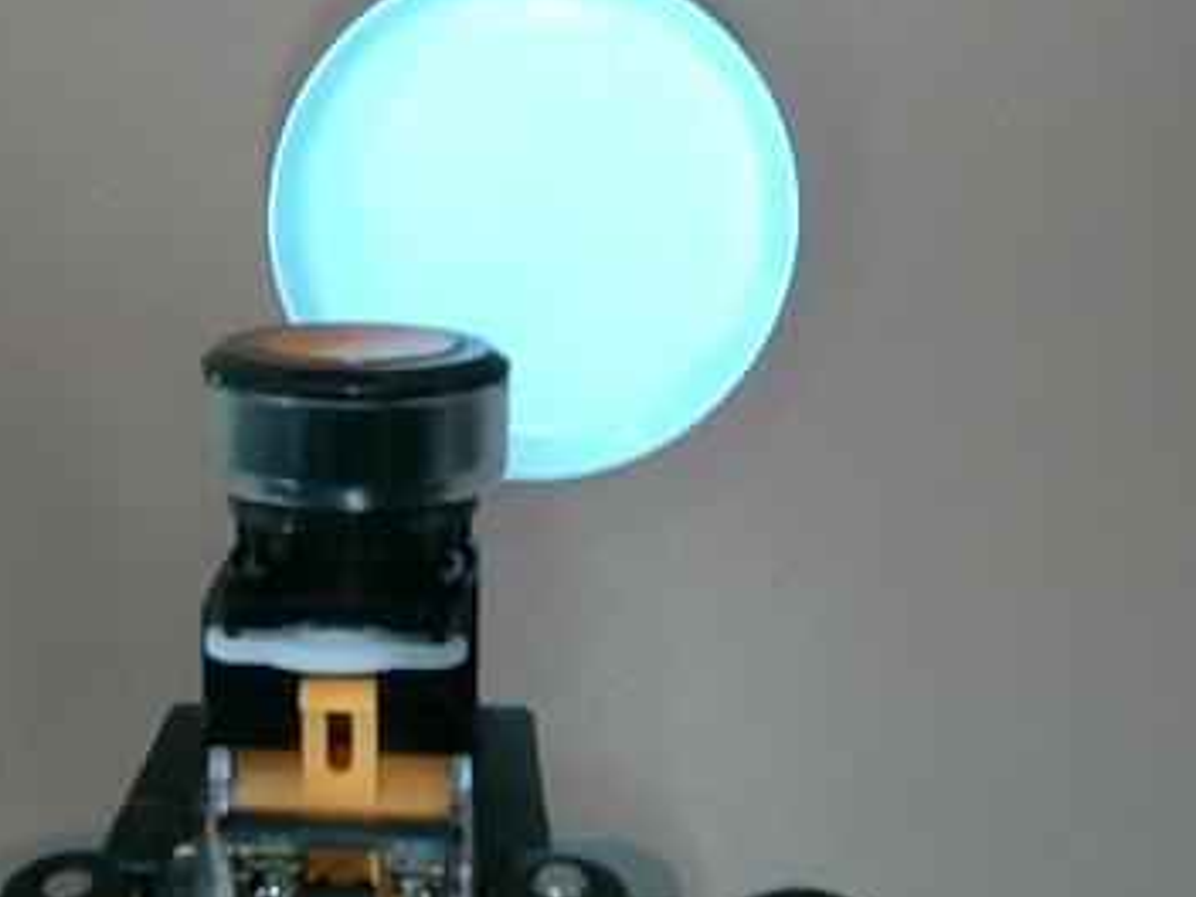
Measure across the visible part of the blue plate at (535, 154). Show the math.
True size ≈ 18.3 cm
Opposite edges: (337, 45), (756, 353)
Size in pixels = √((756 - 337)² + (353 - 45)²) = 520 px
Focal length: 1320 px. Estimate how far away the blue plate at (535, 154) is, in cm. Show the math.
Distance from the camera = focal length × true size / size in pixels = 1320 × 18.3 / 520 = 46.5 cm
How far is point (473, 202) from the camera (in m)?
0.475
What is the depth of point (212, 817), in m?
0.143
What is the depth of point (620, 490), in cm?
50.1
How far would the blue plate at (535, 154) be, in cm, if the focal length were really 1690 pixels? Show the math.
Distance from the camera = focal length × true size / size in pixels = 1690 × 18.3 / 520 = 59.5 cm
